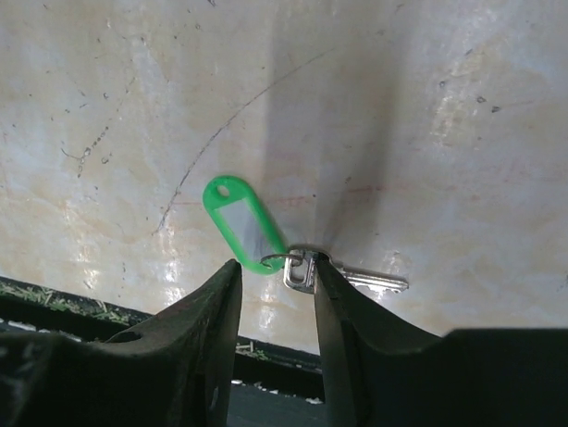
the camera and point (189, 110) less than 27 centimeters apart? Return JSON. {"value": true}
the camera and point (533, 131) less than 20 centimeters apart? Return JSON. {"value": true}
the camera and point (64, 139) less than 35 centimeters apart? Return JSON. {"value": true}
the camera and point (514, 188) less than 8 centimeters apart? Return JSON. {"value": false}
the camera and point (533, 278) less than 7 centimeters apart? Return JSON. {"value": false}
